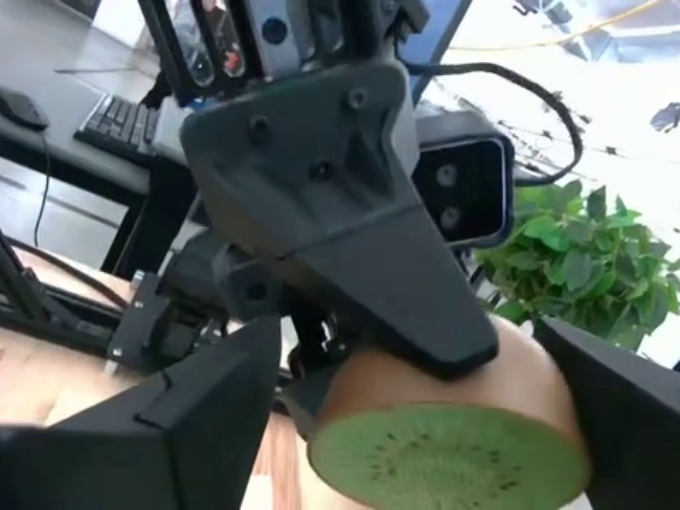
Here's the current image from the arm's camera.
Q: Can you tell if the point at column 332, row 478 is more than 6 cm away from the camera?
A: yes
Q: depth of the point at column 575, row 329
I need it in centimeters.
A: roughly 9.2 cm
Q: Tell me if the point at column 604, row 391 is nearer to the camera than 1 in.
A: no
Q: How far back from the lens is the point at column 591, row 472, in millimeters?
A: roughly 79 mm
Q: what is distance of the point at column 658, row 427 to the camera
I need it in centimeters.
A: roughly 6.3 cm
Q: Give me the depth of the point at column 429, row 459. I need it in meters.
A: roughly 0.080 m
